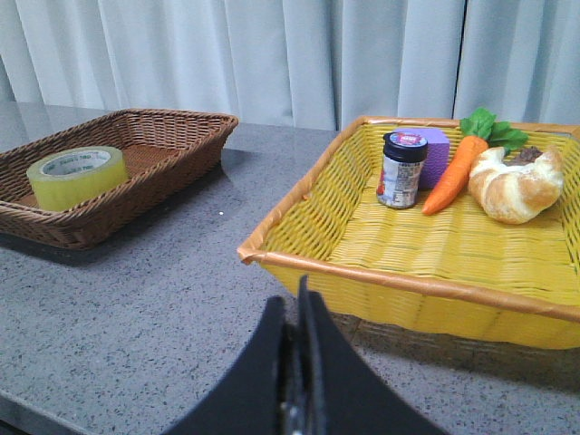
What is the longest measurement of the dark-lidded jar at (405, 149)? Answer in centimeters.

8.6

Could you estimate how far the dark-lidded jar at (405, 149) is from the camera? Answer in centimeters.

48.1

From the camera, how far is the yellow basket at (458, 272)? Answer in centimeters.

40.9

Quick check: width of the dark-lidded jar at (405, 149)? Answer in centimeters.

4.1

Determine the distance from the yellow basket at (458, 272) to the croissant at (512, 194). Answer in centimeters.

11.1

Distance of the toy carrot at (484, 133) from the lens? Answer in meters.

0.568

